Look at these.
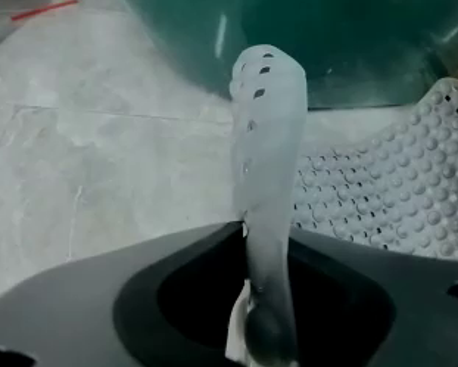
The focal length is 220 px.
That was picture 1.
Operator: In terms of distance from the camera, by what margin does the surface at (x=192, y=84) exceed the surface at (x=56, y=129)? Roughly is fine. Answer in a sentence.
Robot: The offset in depth of the surface at (x=192, y=84) relative to the surface at (x=56, y=129) is 9 cm.
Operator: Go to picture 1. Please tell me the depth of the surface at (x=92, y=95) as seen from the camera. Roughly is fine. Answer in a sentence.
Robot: Along the camera's viewing axis, the surface at (x=92, y=95) is 34 cm out.
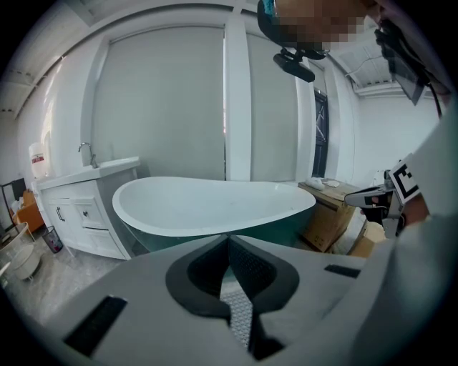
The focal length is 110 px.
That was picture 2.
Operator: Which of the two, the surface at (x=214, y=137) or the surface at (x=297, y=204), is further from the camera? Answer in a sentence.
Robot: For the surface at (x=214, y=137) versus the surface at (x=297, y=204), the deeper object is the surface at (x=214, y=137).
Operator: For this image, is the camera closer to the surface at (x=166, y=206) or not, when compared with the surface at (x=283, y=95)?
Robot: yes
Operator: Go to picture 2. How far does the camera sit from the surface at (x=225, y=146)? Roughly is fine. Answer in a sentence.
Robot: In camera coordinates, the surface at (x=225, y=146) has a depth of 106 cm.
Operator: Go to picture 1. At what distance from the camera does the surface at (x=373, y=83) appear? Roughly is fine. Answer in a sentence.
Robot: Seen from the camera, the surface at (x=373, y=83) lies at a depth of 36 cm.
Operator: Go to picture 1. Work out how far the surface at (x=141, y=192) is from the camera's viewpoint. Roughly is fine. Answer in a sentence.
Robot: The surface at (x=141, y=192) sits 28 cm from the camera.
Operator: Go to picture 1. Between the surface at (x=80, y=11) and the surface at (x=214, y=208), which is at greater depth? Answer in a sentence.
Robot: Comparing the surface at (x=80, y=11) with the surface at (x=214, y=208), the object at greater depth is the surface at (x=80, y=11).
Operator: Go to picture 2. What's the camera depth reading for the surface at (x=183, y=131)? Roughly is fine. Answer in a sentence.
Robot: The depth of the surface at (x=183, y=131) is 93 cm.
